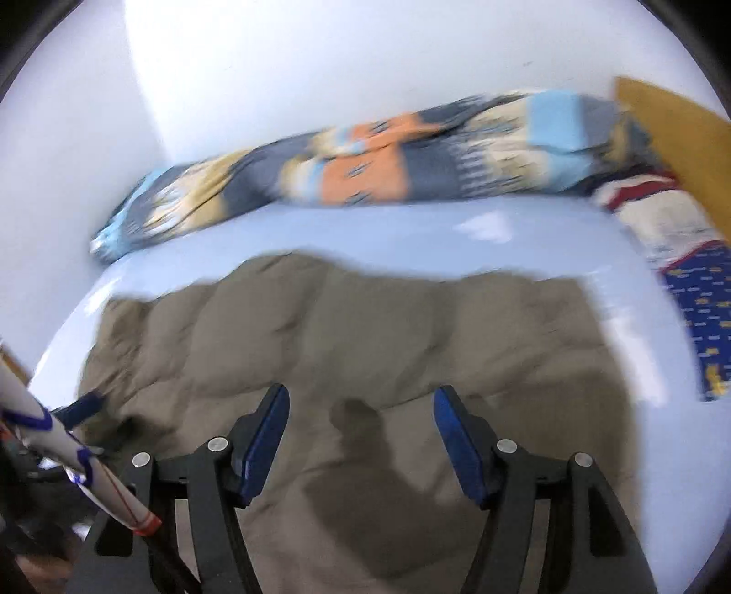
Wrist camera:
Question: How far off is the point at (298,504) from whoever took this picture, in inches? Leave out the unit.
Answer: 4.5

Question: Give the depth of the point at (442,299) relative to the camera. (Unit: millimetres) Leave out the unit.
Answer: 175

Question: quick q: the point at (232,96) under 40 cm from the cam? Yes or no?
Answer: No.

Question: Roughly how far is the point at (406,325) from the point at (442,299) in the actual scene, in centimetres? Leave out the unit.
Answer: 3.1

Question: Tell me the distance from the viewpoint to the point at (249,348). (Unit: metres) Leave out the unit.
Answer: 0.158

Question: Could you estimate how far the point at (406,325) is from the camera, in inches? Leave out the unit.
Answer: 6.5

